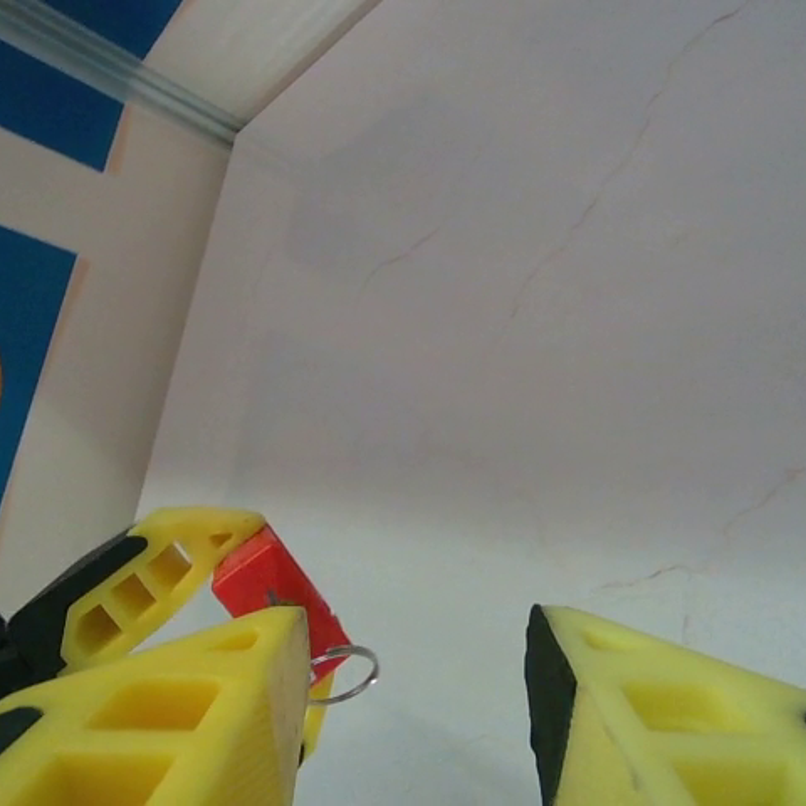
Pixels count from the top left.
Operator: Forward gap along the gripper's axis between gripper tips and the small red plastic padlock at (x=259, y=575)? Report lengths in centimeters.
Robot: 6.4
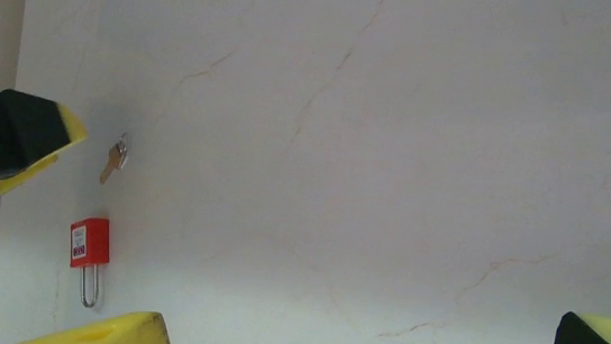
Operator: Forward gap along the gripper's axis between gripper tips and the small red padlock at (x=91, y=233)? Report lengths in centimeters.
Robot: 29.0
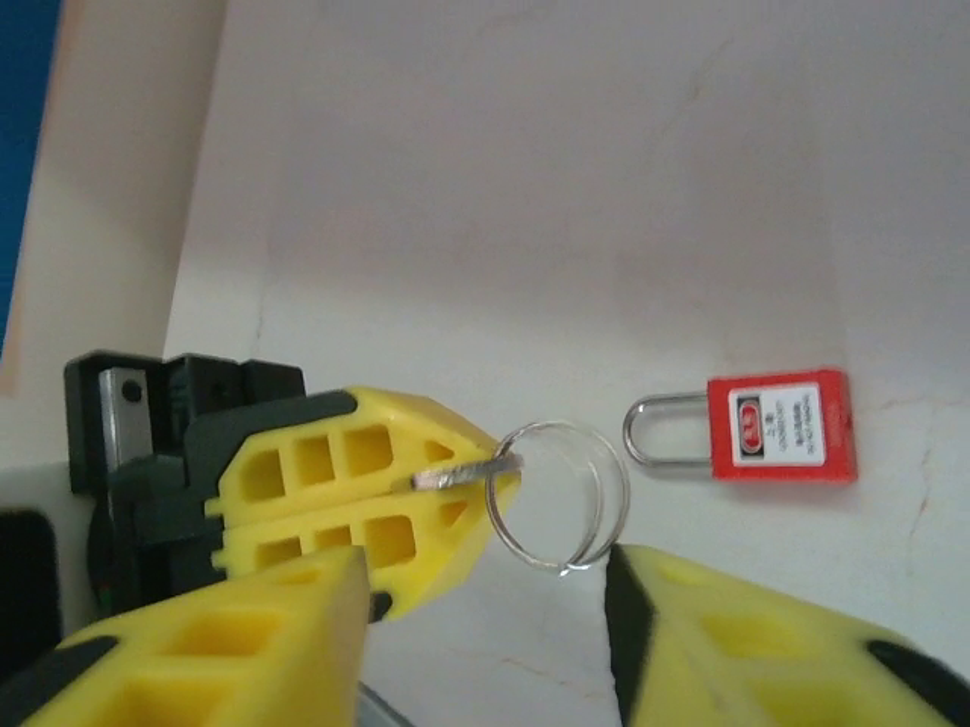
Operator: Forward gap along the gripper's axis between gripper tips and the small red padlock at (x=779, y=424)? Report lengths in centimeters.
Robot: 10.8
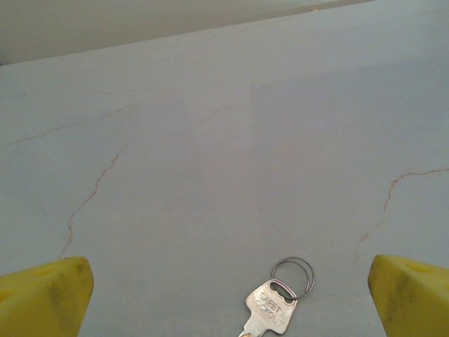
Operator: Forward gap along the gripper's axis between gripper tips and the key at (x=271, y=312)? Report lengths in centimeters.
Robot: 2.4
